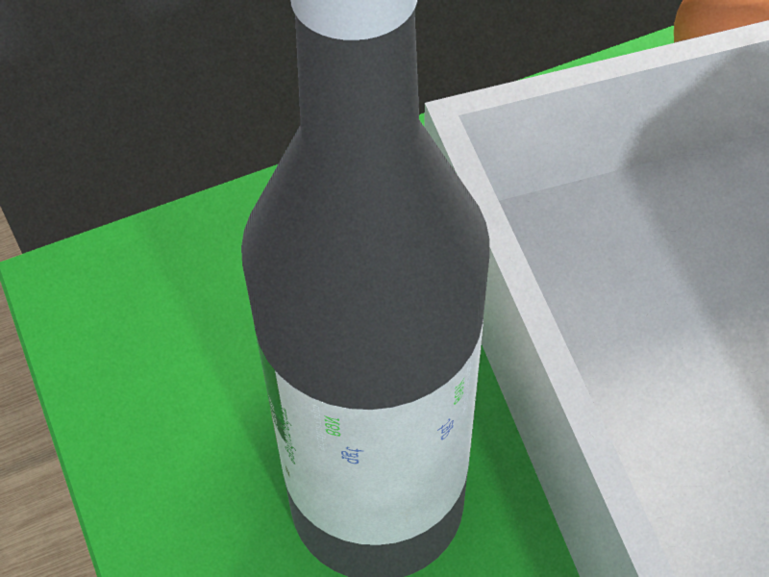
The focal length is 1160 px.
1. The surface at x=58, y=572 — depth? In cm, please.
130.0 centimeters
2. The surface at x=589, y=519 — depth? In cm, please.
45.1 centimeters
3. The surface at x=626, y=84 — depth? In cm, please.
55.3 centimeters
